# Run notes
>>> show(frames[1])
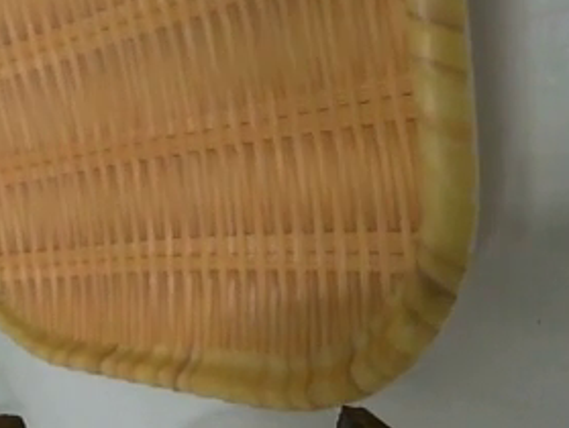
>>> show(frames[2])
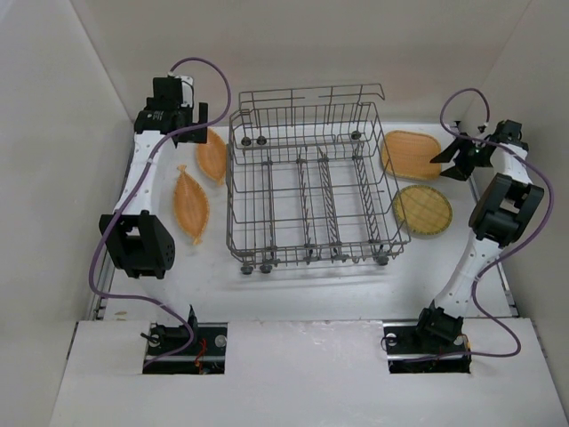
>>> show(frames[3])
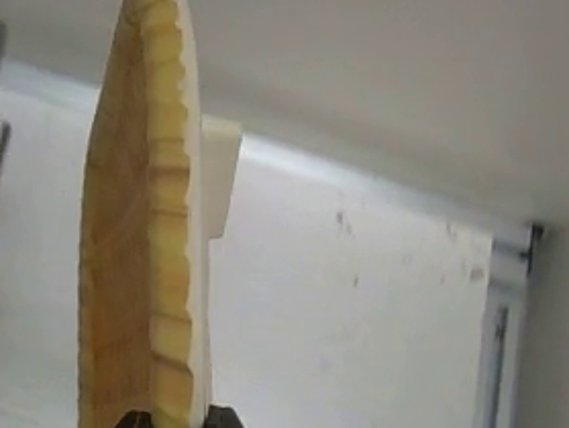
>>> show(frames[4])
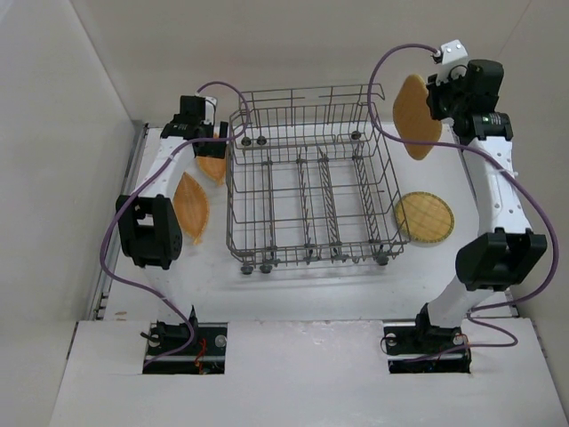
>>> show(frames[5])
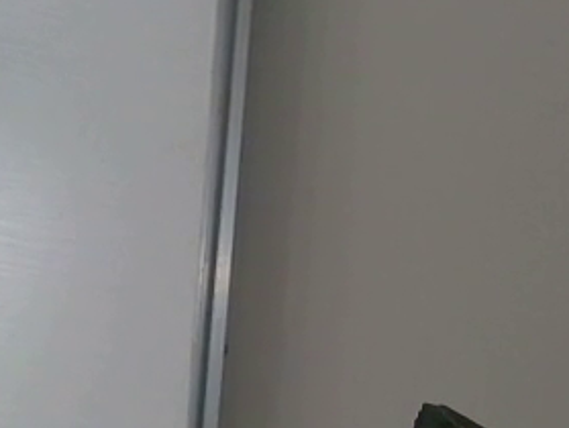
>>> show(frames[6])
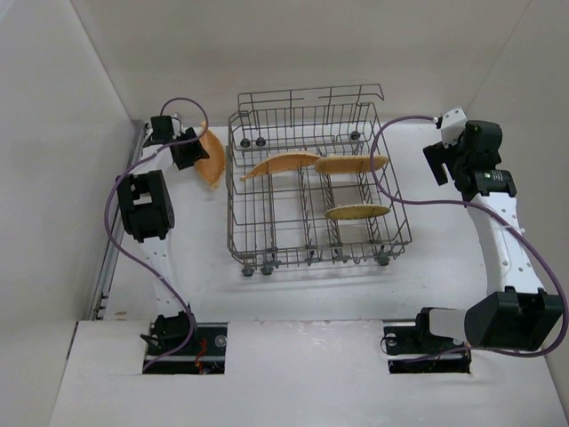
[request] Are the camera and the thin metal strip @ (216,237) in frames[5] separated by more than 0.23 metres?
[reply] yes
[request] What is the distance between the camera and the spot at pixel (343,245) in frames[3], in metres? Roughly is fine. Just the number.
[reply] 0.54
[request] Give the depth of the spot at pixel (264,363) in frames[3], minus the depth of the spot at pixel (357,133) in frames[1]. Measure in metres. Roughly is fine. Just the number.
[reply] 0.32
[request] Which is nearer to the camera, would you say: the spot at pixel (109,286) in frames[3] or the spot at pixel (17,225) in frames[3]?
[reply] spot at pixel (109,286) in frames[3]
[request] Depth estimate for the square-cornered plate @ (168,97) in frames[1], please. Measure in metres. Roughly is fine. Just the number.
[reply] 0.21
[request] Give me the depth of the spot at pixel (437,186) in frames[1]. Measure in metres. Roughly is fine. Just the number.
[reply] 0.16
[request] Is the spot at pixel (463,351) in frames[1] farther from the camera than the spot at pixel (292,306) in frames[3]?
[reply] no
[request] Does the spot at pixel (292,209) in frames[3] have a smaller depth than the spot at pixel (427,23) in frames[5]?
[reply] no
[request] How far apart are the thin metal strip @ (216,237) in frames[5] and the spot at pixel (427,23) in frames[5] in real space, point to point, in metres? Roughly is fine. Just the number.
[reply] 0.17
